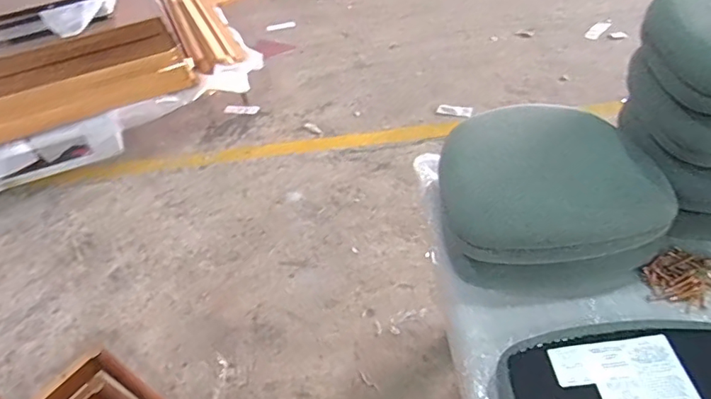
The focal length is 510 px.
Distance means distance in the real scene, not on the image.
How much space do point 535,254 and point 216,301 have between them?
1590mm

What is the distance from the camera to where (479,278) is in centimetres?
109.7

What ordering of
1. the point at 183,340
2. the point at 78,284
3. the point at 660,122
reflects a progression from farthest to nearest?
1. the point at 78,284
2. the point at 183,340
3. the point at 660,122

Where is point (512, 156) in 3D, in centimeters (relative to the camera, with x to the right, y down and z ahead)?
(34.4, -9.4, 111.8)

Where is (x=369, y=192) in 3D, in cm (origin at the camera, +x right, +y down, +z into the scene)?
(7.2, -3.9, 265.4)

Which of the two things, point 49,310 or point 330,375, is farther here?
point 49,310

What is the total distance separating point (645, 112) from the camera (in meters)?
1.06

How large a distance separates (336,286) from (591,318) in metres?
1.34

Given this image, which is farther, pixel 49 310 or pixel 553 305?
pixel 49 310

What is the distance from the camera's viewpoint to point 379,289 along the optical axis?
2188 millimetres

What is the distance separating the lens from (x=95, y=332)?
2.16m

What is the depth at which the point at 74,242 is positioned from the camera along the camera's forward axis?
8.524ft

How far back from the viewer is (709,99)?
0.94 meters

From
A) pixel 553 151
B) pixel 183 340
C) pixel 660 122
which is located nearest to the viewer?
pixel 660 122

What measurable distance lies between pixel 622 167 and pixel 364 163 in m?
1.90

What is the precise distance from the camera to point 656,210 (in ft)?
3.31

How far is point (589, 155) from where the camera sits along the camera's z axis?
1.11m

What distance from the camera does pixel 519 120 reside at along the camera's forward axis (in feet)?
4.07

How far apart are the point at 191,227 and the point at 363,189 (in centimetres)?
90.0

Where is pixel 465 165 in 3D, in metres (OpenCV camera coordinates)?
(0.238, -0.074, 1.105)

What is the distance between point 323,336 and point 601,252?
126.7 centimetres

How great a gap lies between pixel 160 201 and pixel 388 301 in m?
1.43

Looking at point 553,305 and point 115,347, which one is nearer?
point 553,305
